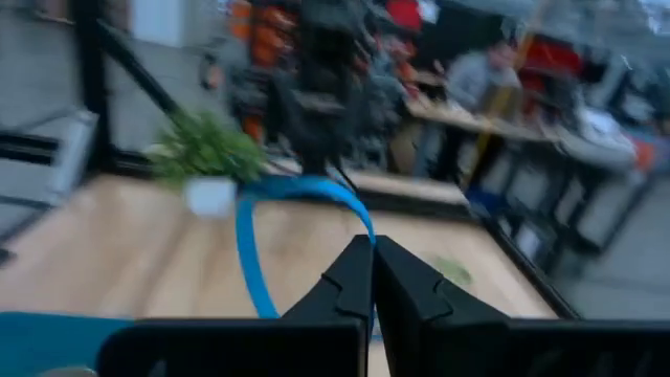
What distance is pixel (580, 67) from the camera at? -> ~12.8 feet
For pixel (411, 115) and pixel (396, 42), which is farther from the camera? -> pixel (411, 115)
Say the depth of pixel (560, 52). -> ~13.0 feet
How far back from the lens is pixel (621, 231)? -> ~6.6 feet
Is distance camera to pixel (633, 315) smaller than 4 feet? (Y/N) -> N
From this vantage point, how far off is pixel (226, 236)? -> ~1.6 feet
Calculate the distance from pixel (580, 67) to pixel (560, 52). -> ~0.9 feet
